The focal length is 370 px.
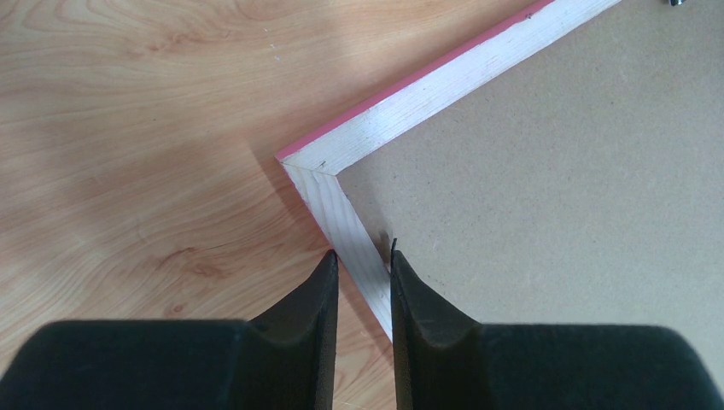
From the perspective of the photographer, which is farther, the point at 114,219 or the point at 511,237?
the point at 511,237

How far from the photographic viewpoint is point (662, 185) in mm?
208

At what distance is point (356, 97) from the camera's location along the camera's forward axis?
0.14 m

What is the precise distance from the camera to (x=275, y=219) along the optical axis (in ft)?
0.48

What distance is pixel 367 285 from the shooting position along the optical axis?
0.506 feet

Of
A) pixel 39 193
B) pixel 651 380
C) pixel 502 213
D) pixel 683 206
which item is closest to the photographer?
pixel 651 380

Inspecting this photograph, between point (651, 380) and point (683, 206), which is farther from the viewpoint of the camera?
point (683, 206)

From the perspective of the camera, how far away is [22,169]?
0.372 feet

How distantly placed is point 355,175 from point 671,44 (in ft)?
0.58

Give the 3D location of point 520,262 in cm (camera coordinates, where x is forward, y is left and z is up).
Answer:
(18.9, -7.8, -2.8)

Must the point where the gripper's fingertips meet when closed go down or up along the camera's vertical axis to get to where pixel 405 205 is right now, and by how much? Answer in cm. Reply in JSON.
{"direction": "up", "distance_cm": 2.0}

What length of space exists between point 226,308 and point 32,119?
0.293 ft

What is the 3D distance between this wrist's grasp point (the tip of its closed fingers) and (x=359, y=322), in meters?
0.04

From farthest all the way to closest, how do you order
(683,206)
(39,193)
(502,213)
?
(683,206), (502,213), (39,193)

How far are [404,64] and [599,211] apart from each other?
0.443 feet

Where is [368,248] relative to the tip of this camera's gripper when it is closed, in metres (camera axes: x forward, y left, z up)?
(0.002, -0.001, 0.002)

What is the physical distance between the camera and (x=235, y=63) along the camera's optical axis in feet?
0.41

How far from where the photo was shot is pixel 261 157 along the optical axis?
0.14m

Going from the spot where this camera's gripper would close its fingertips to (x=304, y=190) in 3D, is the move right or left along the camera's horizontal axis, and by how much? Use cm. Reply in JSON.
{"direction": "left", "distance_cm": 2.1}

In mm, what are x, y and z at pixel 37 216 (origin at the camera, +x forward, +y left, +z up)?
(118, 107, -2)

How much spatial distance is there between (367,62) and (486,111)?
0.06m

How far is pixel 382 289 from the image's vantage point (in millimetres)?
157

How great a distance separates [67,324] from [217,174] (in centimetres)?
10.5

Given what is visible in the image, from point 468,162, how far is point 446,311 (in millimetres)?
94

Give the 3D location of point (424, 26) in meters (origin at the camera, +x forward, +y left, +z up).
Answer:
(0.146, -0.022, 0.073)

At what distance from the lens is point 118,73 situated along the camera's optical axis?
116 millimetres
